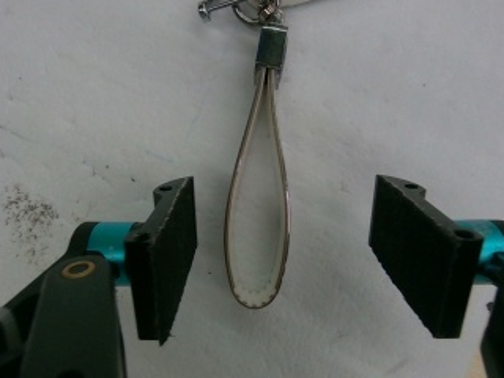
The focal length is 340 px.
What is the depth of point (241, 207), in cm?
12.0
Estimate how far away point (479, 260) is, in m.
0.072
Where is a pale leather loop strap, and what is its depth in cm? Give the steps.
Location: (254, 298)
Edges: (252, 308), (269, 69)
Size in pixels = √((269 - 252)² + (308 - 69)²) = 240 px
Real size ≈ 8.2 cm
Distance = focal length × real size / size in pixels = 340 × 8.2 / 240 = 11.6 cm
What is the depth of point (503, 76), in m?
0.123
